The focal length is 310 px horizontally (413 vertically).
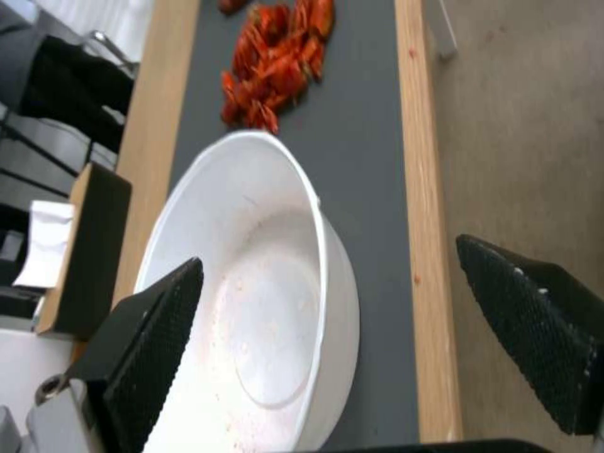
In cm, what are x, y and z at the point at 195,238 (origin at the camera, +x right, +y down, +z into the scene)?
(-12.1, 1.1, 35.1)

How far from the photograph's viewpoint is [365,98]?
328mm

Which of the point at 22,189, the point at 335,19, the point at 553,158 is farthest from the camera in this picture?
the point at 22,189

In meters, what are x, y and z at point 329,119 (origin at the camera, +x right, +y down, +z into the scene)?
(0.032, -0.091, 0.349)

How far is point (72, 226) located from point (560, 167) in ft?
4.078

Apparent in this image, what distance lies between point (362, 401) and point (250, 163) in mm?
204

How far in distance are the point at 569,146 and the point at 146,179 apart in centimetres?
114.7

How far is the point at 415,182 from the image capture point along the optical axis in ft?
0.903

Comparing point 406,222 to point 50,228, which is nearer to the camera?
point 406,222

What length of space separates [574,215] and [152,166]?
1.095 m

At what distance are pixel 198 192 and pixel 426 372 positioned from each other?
0.260 metres

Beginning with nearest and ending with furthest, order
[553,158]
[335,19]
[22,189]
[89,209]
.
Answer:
1. [335,19]
2. [89,209]
3. [553,158]
4. [22,189]

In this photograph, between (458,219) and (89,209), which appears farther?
(458,219)

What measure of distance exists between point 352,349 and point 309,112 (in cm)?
21.6

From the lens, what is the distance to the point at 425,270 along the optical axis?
25.5 centimetres

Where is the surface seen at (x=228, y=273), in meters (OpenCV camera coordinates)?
(-0.090, 0.044, 0.381)

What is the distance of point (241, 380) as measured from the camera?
335 millimetres

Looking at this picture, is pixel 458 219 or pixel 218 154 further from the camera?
pixel 458 219

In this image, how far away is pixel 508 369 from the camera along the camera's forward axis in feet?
2.835

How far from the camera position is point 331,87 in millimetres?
359

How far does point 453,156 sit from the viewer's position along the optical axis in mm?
1107

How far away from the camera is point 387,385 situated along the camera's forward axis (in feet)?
0.828

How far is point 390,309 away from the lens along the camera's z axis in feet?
0.868
